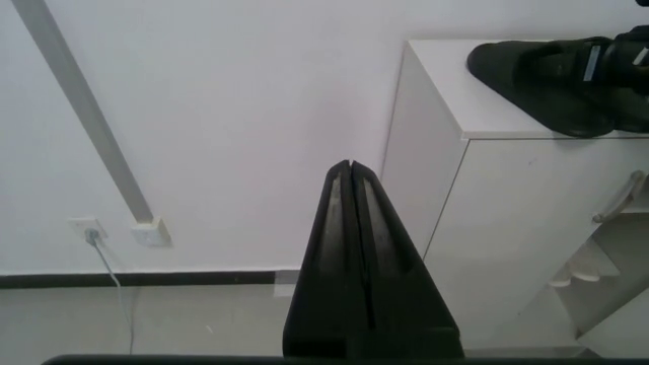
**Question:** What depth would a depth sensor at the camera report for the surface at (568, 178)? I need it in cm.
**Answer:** Roughly 35.3cm from the viewpoint.

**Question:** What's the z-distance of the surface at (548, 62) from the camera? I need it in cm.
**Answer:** I'd say 35.6cm.

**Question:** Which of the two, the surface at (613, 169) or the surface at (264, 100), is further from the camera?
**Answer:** The surface at (264, 100), it's more distant.

